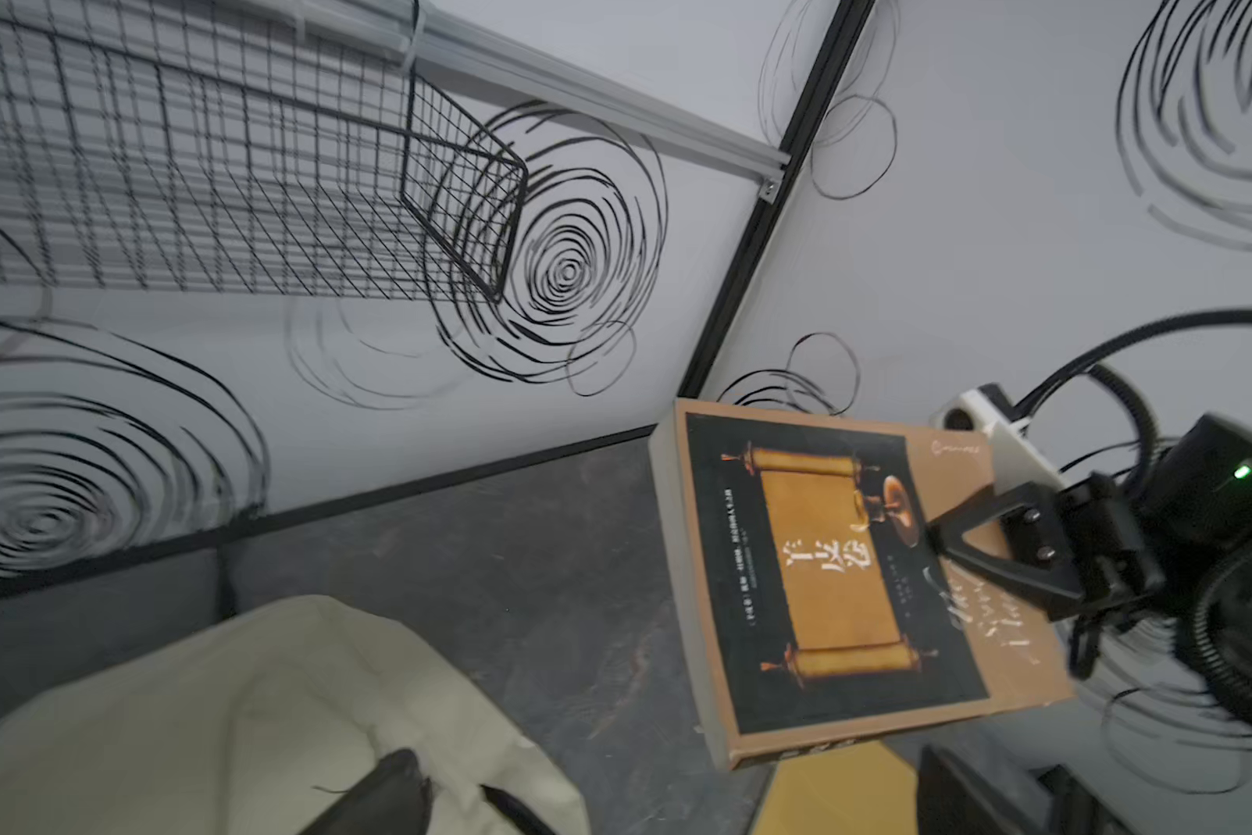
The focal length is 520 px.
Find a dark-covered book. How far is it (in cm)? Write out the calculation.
Pixel: (847, 637)
Opposite edges: (827, 417), (890, 731)
Apparent size = √((890 − 827)² + (731 − 417)²) = 320 px
Real size ≈ 14.7 cm
Depth = focal length × real size / apparent size = 520 × 14.7 / 320 = 23.9 cm
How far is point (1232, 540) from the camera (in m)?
0.281
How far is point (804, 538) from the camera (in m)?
0.250
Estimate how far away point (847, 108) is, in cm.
70.1
